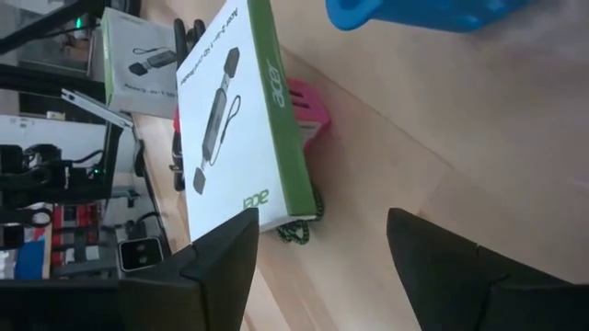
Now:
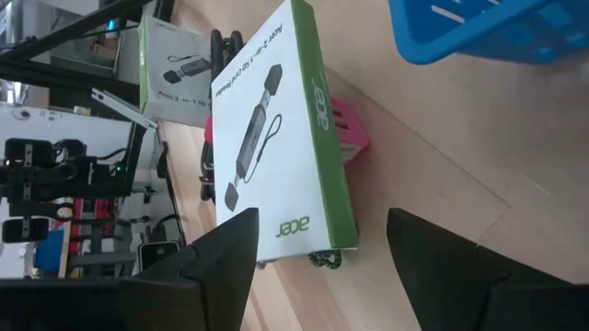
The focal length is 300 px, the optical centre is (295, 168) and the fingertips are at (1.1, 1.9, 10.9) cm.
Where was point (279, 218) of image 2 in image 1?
[242, 195]
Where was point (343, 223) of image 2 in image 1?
[300, 193]
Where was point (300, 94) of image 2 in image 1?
[256, 74]
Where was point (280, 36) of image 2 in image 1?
[236, 19]
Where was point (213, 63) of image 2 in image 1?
[177, 53]
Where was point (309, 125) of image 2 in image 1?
[265, 103]
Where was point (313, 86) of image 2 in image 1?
[268, 66]
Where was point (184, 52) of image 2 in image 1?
[150, 45]
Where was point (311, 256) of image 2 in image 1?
[279, 233]
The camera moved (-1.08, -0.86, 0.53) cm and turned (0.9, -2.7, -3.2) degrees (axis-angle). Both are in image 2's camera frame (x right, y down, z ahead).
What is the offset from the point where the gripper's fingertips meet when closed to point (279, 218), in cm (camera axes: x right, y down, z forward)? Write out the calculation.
Match in image 1: (242, 195)
Lens distortion: small
Corrected for the turn = (242, 195) rotated by (-0.9, 2.7, 3.2) degrees = (255, 197)
Parallax in x = 255 - 279 = -24 px
Pixels from centre = 255 - 295 = -40 px
Depth = (focal length × move right - pixels from centre × move ahead) / parallax = (300 × (-1.08) - (-40) × 0.53) / (-24) = (-324 - (-21.2)) / (-24) = -302.8 / (-24) = 12.6 cm
Right of the camera = (x - centre x) × depth / focal length = (279 - 295) × 12.6 / 300 = -0.7 cm
Down from the camera = (y - centre y) × depth / focal length = (218 - 168) × 12.6 / 300 = 2.1 cm
From the fingertips = (right, down, depth) - fingertips = (-0.7, 2.1, 12.6) - (1.1, 1.9, 10.9) = (-1.8, 0.2, 1.7) cm
Between the fingers? maybe
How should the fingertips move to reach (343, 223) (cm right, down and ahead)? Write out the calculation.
Match in image 1: (300, 193)
Lens distortion: small
Corrected for the turn = (300, 193) rotated by (-0.9, 2.7, 3.2) degrees = (313, 198)
Parallax in x = 313 - 343 = -30 px
Pixels from centre = 313 - 295 = 18 px
Depth = (focal length × move right - pixels from centre × move ahead) / parallax = (300 × (-1.08) - 18 × 0.53) / (-30) = (-324 - 9.54) / (-30) = -333.54 / (-30) = 11.1 cm
Right of the camera = (x - centre x) × depth / focal length = (343 - 295) × 11.1 / 300 = 1.8 cm
Down from the camera = (y - centre y) × depth / focal length = (223 - 168) × 11.1 / 300 = 2.0 cm
From the fingertips = (right, down, depth) - fingertips = (1.8, 2.0, 11.1) - (1.1, 1.9, 10.9) = (0.7, 0.1, 0.2) cm
Between the fingers? yes
